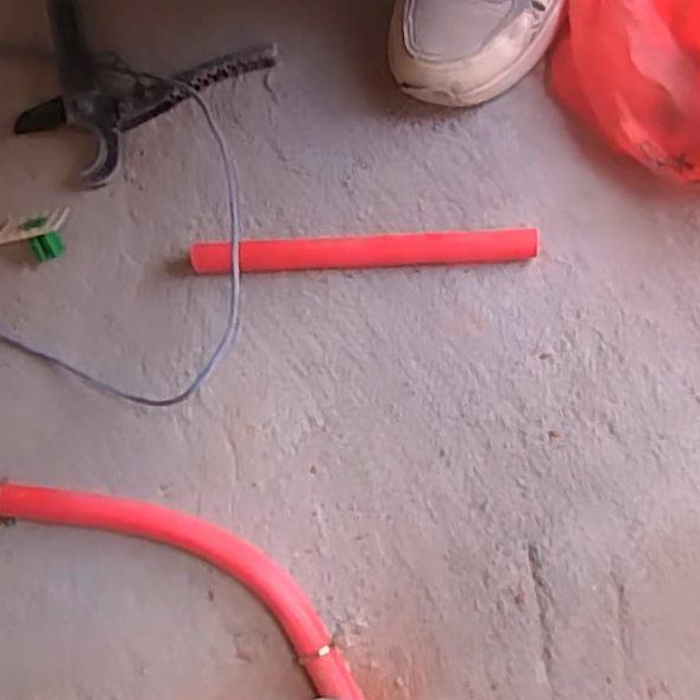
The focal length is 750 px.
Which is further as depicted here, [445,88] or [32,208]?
[32,208]

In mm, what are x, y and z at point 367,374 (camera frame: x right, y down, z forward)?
(14, 16, 508)

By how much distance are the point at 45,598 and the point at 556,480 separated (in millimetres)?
336

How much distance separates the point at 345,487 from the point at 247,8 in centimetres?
37.0

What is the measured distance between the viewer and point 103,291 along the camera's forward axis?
1.757 ft

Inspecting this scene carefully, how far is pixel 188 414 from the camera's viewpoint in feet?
1.688

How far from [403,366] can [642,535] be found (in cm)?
19.0

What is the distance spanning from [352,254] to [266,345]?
0.086 meters

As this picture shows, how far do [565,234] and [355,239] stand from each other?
0.483 ft

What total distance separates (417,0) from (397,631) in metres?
0.413

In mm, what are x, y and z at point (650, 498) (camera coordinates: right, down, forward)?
(197, 97, 475)

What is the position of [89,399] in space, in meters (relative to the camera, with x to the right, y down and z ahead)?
(-0.171, 0.032, 0.522)

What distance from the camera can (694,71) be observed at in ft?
1.547

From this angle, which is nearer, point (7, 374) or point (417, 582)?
point (417, 582)

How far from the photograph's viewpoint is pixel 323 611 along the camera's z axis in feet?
1.594

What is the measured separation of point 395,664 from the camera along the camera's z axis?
0.476 metres

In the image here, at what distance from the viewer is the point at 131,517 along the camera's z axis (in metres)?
0.507

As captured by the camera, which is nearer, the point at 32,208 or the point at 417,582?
the point at 417,582

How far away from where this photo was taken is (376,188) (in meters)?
0.526

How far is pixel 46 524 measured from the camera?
0.509 meters

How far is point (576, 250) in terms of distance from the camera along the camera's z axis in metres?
0.506
